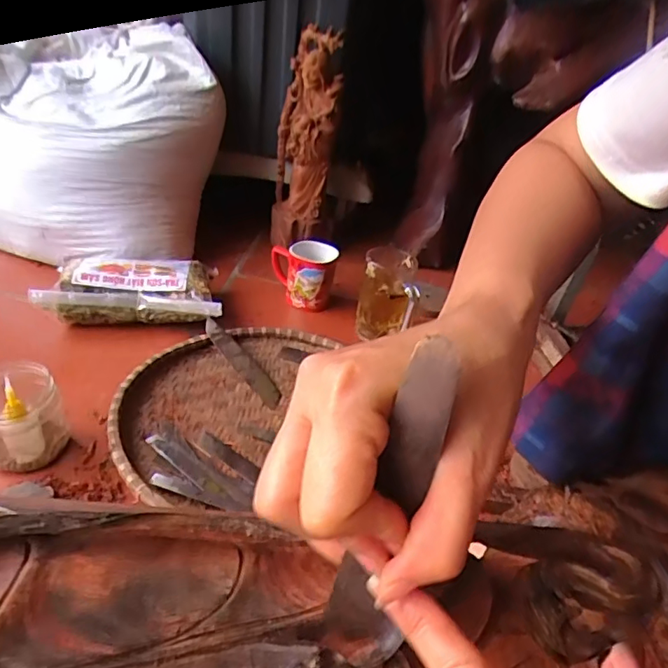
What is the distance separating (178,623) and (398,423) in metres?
0.116

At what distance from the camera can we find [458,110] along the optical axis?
0.913m

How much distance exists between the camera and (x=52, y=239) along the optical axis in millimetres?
839

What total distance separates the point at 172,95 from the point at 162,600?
2.806 feet

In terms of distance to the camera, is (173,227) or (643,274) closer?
(643,274)

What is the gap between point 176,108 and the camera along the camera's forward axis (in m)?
0.870

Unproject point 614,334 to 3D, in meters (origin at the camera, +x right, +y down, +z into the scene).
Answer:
(0.145, 0.000, 0.276)

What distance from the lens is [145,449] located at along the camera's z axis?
0.557 meters

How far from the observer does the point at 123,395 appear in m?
0.588

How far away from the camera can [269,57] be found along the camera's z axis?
842 millimetres

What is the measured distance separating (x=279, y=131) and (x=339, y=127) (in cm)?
10.6

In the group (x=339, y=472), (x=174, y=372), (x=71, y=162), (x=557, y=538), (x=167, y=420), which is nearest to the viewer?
(x=339, y=472)

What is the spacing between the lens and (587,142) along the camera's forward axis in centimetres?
30.2

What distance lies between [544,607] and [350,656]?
0.082 m

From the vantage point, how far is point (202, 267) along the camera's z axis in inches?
32.71

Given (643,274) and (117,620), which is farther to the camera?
(643,274)

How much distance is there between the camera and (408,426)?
0.174 m

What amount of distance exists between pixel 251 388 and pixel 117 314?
0.225 meters

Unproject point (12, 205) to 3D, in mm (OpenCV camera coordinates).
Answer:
(-494, -198, 822)

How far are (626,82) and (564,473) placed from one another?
218 mm

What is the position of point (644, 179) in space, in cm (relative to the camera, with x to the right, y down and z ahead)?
(16.6, -8.3, 28.6)

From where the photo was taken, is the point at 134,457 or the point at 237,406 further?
the point at 237,406

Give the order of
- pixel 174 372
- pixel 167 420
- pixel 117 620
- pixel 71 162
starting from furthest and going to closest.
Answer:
pixel 71 162 → pixel 174 372 → pixel 167 420 → pixel 117 620
